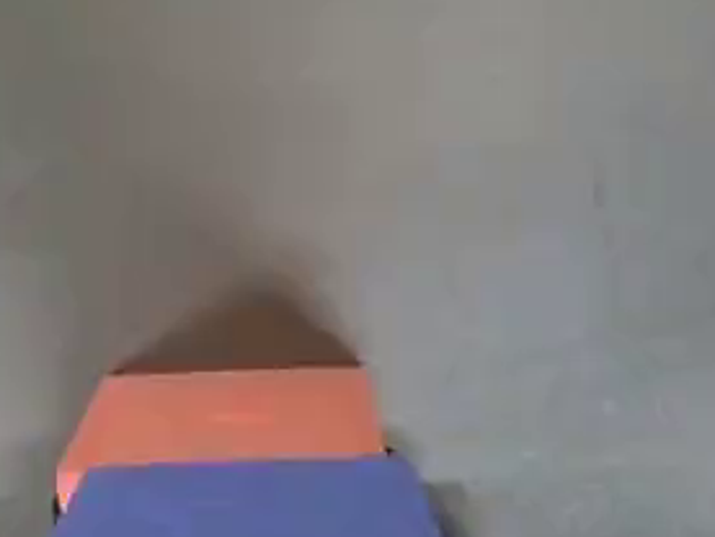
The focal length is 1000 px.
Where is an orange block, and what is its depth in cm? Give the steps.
Pixel: (243, 414)
Edge pixels: (72, 442), (370, 393)
Span in the image = sqrt((370 - 72)^2 + (442 - 393)^2) = 302 px
True span ≈ 6.7 cm
Distance from the camera = focal length * true span / span in the image = 1000 * 6.7 / 302 = 22.2 cm
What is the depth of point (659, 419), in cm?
24.7
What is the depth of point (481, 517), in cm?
25.5
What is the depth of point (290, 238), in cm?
23.0
